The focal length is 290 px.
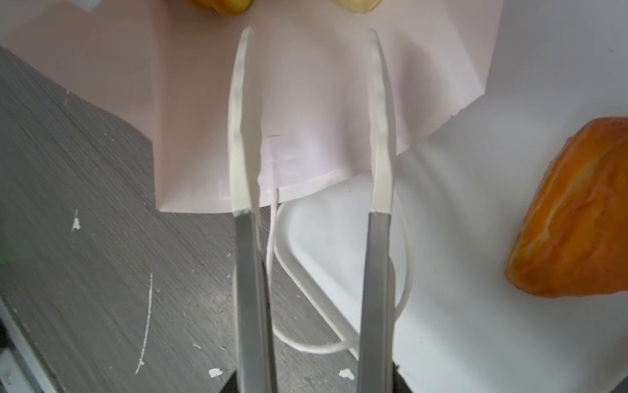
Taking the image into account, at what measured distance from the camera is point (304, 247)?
0.735ft

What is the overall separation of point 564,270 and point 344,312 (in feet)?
0.448

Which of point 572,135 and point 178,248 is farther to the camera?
point 178,248

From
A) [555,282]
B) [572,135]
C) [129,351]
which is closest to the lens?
[555,282]

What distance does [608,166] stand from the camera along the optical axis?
15.7 centimetres

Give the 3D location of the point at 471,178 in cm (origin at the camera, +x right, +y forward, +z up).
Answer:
(11.3, 20.5, 1.1)

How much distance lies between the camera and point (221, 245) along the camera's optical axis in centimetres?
24.2

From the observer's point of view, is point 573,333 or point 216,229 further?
point 216,229

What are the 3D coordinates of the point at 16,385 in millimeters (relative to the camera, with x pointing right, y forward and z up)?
(-277, 258, -165)

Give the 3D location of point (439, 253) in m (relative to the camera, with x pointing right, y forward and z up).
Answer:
(0.089, 0.202, -0.039)

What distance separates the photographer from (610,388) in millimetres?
164

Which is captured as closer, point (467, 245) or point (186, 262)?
point (467, 245)

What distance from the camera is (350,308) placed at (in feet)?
0.683

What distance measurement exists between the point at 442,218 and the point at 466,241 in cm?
2.2

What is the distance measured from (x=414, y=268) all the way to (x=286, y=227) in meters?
0.100

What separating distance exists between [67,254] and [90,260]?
2.8 centimetres

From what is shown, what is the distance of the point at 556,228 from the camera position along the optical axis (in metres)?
0.165

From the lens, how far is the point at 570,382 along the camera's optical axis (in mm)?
172

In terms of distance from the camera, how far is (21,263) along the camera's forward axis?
284mm

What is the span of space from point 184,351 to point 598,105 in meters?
0.351

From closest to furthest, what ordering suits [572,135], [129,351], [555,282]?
1. [555,282]
2. [572,135]
3. [129,351]

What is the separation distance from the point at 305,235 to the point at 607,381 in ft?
0.686

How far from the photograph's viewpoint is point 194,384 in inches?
8.85
